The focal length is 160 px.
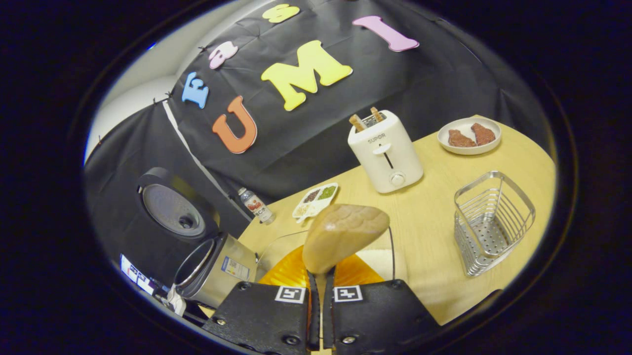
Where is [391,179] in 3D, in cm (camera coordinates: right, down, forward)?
(15.8, -0.2, 31.9)

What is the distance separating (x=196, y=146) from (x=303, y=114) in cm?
87.4

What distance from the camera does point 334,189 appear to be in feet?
1.74

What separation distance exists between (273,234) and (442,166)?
583 mm

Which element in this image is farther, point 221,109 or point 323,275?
point 221,109

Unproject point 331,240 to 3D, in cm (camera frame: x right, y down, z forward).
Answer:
(0.7, 3.7, 8.1)

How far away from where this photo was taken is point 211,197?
916 mm

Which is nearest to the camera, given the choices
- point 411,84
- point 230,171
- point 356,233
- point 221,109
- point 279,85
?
point 356,233

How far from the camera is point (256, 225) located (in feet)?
2.39

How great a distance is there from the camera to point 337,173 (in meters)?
0.73

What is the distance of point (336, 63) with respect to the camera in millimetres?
475

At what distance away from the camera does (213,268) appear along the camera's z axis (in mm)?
207

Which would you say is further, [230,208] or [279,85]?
[230,208]

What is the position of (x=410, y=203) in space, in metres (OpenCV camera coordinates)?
(0.193, 0.055, 0.291)

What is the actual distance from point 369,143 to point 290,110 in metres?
0.49

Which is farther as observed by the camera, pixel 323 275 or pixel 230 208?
pixel 230 208

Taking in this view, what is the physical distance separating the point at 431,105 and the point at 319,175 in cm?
62.9

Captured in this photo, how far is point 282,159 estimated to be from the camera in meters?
0.77

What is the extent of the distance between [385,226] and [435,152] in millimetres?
440

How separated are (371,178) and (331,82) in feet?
1.60

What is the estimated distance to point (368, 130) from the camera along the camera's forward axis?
0.964ft

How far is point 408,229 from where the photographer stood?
0.24 metres

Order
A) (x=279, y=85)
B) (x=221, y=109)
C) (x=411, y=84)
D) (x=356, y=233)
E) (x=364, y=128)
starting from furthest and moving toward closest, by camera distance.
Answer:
(x=221, y=109), (x=279, y=85), (x=411, y=84), (x=364, y=128), (x=356, y=233)
